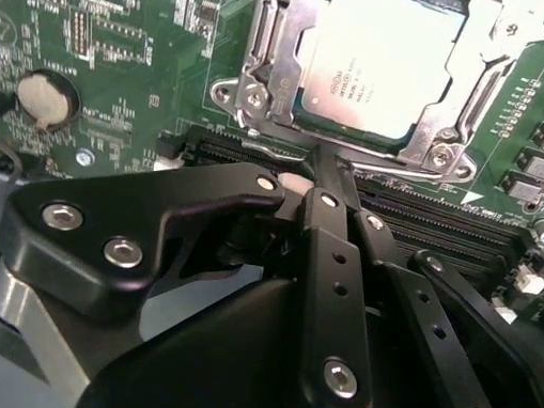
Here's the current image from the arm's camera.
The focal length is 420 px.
Using depth, how far is pixel [466, 387] from pixel [212, 262] in millimeters? No need to be exact. Answer in JSON.
=> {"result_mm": 61}
Tell me how far into the scene pixel [182, 132] sits, measured from the camera. Measure in millimeters. No need to be exact. Answer in JSON.
=> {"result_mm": 171}
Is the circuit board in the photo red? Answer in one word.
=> No
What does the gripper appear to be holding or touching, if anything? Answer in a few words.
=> Possibly a small pale object at its fingertips
camera-to-pixel [488, 269] minus camera-to-pixel [212, 262] in millimeters? No need to be exact. Answer in JSON.
=> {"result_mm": 71}
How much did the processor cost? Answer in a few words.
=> Can't tell from the photo
Please identify which of pixel [382, 177] and pixel [313, 161] is nearest the camera. Answer in JSON.
=> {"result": "pixel [313, 161]"}
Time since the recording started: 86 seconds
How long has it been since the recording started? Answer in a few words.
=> 86 seconds
